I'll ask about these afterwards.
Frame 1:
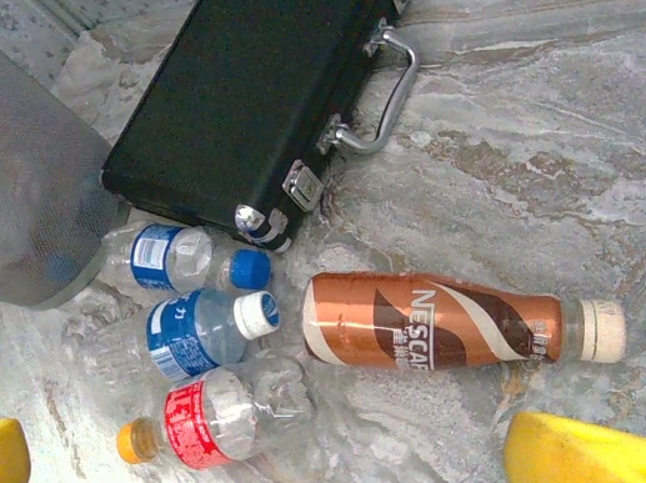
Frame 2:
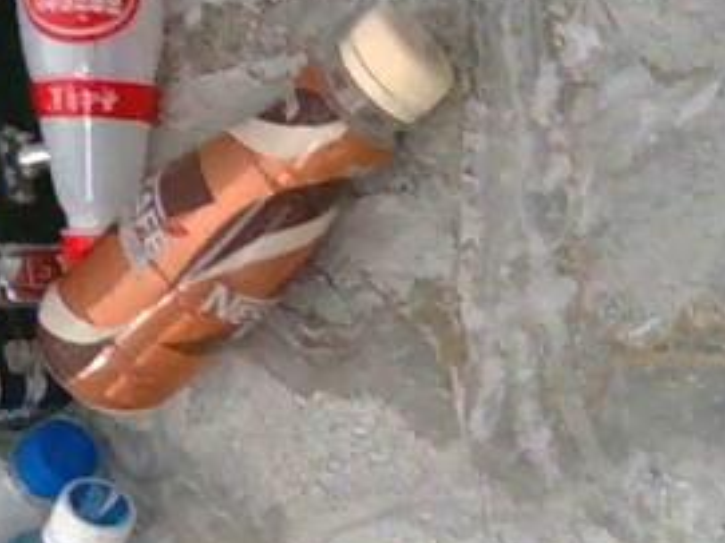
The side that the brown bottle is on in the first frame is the right.
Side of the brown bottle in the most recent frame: left.
